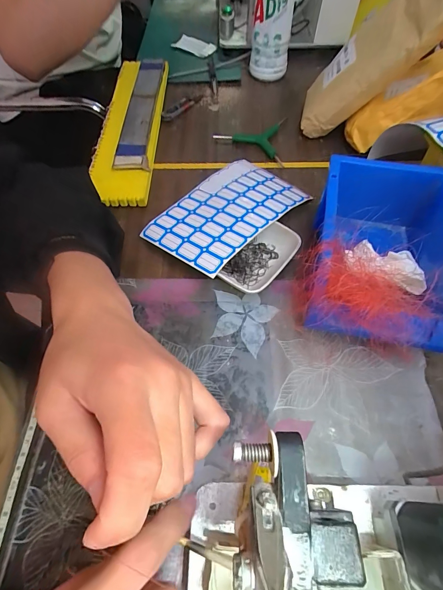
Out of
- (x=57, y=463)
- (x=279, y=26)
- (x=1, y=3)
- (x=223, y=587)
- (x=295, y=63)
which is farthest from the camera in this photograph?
(x=295, y=63)

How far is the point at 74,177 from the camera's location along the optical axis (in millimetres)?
317

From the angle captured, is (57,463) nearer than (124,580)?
No

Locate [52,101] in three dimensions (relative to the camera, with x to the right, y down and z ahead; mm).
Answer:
(-333, -381, 620)

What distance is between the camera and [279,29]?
20.26 inches

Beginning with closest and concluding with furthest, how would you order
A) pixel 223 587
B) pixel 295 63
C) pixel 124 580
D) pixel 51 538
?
pixel 124 580, pixel 223 587, pixel 51 538, pixel 295 63

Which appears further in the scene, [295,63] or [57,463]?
[295,63]

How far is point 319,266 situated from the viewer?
10.34 inches

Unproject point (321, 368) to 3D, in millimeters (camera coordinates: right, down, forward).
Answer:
(94, 69, 296)

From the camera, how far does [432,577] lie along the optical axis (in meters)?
0.154

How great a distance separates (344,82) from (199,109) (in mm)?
231

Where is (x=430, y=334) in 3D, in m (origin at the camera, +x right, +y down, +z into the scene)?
(0.178, 0.033, 0.269)

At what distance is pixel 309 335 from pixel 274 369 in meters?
0.051

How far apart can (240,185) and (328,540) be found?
14.35 inches

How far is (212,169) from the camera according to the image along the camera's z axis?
17.24 inches

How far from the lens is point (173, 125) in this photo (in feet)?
1.665

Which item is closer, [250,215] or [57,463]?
[57,463]

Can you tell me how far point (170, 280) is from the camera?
0.345 m

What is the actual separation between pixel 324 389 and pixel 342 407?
0.82 inches

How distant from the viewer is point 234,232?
345 millimetres

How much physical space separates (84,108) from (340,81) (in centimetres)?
48.4

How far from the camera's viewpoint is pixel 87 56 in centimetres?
68.3

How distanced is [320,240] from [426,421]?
0.589 feet
